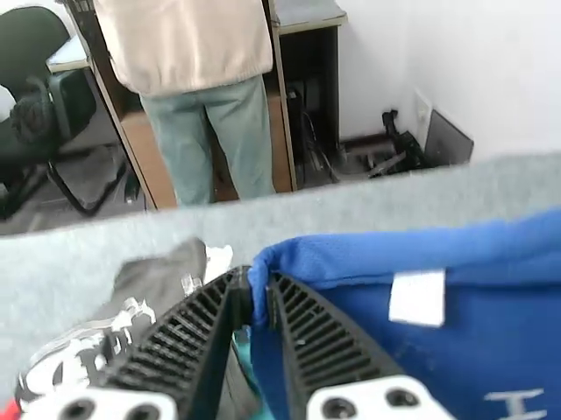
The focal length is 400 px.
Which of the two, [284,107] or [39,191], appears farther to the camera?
[39,191]

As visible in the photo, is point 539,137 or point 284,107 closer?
point 539,137

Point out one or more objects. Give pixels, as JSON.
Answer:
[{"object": "blue shirt", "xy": [421, 297]}]

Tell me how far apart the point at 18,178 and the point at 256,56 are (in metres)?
1.637

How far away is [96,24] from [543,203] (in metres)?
1.129

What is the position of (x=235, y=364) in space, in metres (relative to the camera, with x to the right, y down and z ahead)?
(-0.029, 0.127, 0.322)

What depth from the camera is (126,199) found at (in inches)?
76.11

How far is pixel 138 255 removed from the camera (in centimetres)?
57.9

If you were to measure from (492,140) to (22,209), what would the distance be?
6.731 feet

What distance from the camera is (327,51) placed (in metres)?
1.778

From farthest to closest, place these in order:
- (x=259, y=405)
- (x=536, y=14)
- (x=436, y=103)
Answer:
(x=436, y=103), (x=536, y=14), (x=259, y=405)

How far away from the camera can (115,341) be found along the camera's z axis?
376 mm

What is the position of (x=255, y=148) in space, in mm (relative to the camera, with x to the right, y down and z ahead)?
(-46, -171, 1165)

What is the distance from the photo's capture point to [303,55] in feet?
5.906

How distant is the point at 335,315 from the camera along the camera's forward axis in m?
0.102

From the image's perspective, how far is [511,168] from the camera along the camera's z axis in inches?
24.66

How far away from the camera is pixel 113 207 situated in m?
1.892

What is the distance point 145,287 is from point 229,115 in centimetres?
73.1
